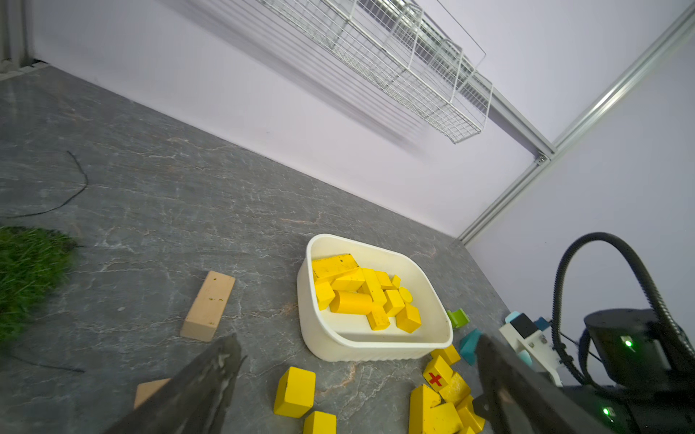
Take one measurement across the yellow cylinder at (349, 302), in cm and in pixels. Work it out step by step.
Actual span ≈ 6.4 cm
Edges: (331, 301), (372, 304)
Apparent span = sqrt((372 - 331)^2 + (304 - 301)^2) = 41 px
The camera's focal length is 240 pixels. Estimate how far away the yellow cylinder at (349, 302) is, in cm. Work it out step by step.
Depth = focal length * actual span / apparent span = 240 * 6.4 / 41 = 37.5 cm
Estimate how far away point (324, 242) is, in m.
0.376
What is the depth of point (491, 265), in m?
0.833
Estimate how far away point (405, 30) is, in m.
0.517
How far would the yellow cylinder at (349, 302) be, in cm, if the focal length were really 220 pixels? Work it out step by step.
Depth = focal length * actual span / apparent span = 220 * 6.4 / 41 = 34.3 cm
